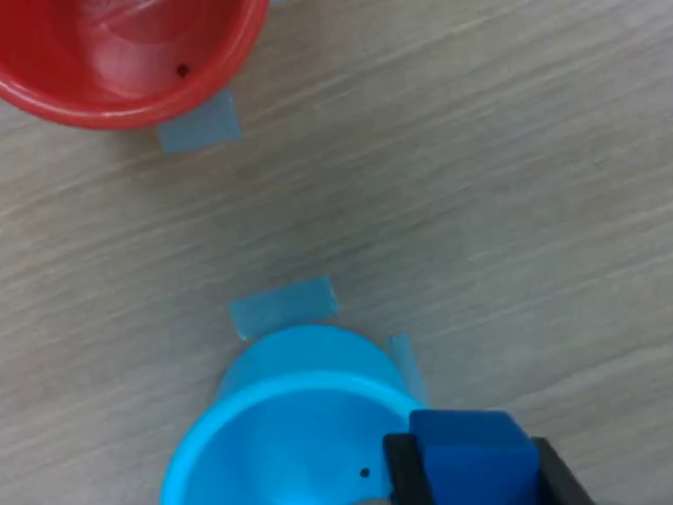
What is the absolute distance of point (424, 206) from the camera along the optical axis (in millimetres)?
265

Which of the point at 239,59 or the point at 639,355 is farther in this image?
the point at 639,355

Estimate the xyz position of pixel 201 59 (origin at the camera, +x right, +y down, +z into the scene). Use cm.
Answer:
(-5.0, -7.3, 24.3)

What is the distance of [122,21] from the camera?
0.788 ft

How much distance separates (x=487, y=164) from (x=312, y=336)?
9.9cm

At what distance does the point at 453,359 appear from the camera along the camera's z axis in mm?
280

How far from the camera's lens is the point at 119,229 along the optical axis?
0.261m

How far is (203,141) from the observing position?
0.835ft

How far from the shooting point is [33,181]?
255 mm

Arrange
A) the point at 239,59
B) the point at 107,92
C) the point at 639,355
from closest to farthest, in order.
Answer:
the point at 239,59, the point at 107,92, the point at 639,355

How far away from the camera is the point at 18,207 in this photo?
0.257 m

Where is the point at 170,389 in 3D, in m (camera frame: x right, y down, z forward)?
(-0.070, 0.058, 0.276)

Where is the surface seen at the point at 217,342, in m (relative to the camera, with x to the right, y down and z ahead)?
(-0.050, 0.037, 0.273)

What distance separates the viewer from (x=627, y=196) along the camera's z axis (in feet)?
0.881

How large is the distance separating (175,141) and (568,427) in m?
0.210

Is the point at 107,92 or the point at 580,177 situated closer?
the point at 107,92

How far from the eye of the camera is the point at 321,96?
25.3cm

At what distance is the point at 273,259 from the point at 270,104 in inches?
2.46

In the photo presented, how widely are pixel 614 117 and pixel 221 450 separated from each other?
0.204 metres

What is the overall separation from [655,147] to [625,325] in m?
0.076

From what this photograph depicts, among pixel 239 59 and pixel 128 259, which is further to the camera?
pixel 128 259

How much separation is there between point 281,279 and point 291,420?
0.061m

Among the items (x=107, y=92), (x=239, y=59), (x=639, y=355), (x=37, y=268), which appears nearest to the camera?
(x=239, y=59)
